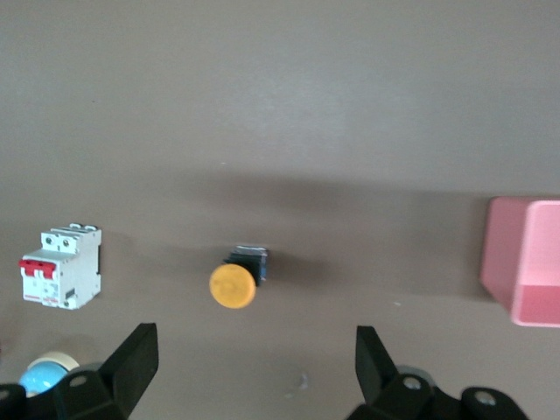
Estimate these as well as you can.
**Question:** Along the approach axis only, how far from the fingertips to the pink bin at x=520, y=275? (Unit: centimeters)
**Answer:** Still 11.5 cm.

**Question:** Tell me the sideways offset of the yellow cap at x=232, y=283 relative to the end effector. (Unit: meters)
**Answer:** Estimate: 0.030 m to the left.

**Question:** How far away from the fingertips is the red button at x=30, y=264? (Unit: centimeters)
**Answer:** 25.6 cm, roughly.

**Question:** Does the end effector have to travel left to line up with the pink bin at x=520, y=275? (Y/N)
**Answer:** N

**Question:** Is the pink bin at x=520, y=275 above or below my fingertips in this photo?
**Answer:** The pink bin at x=520, y=275 appears above the fingertips in the photo.

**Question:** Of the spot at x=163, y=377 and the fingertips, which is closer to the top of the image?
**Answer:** The fingertips are closer to the top edge than the spot at x=163, y=377.

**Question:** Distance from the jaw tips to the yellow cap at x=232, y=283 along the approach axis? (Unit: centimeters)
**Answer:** Close to 12.0 cm.

